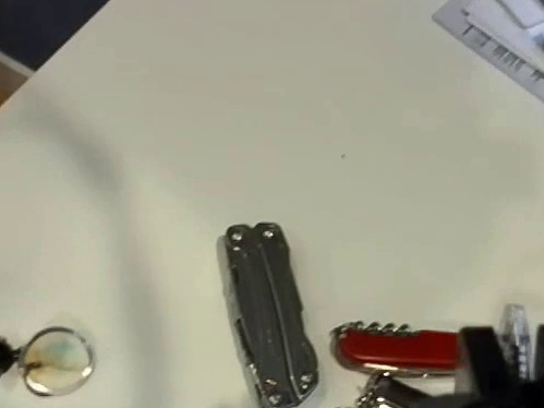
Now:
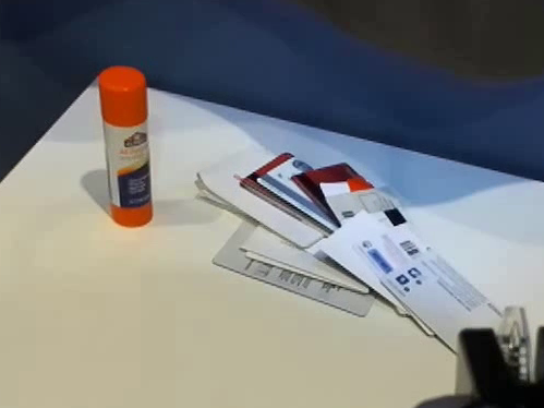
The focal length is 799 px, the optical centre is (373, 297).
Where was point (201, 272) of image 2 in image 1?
[420, 26]
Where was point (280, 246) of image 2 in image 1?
[503, 18]
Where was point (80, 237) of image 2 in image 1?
out of view
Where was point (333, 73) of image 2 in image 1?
out of view
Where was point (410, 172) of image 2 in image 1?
out of view
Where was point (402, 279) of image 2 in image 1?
out of view
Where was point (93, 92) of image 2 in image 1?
out of view
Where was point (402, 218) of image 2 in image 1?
out of view
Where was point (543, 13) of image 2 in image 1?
out of view
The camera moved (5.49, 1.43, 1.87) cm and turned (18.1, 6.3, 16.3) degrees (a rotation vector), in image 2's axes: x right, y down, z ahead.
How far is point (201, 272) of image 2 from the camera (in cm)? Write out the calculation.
Same point in image 1: (420, 26)
Lens distortion: small
With the camera's turn undone = (420, 26) rotated by (-18.1, -6.3, -16.3) degrees = (293, 295)
Shift in x = 293 - 201 = 92 px
Pixels from centre = 293 - 373 = -80 px
Depth = (focal length * move right - pixels from centre * move ahead) / shift = (799 * 5.49 - (-80) * 1.87) / 92 = (4386.51 - (-149.6)) / 92 = 4536.11 / 92 = 49.3 cm
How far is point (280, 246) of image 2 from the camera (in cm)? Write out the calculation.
Same point in image 1: (503, 18)
Lens distortion: small
With the camera's turn undone = (503, 18) rotated by (-18.1, -6.3, -16.3) degrees = (366, 268)
Shift in x = 366 - 280 = 86 px
Pixels from centre = 366 - 373 = -7 px
Depth = (focal length * move right - pixels from centre * move ahead) / shift = (799 * 5.49 - (-7) * 1.87) / 86 = (4386.51 - (-13.09)) / 86 = 4399.6 / 86 = 51.2 cm
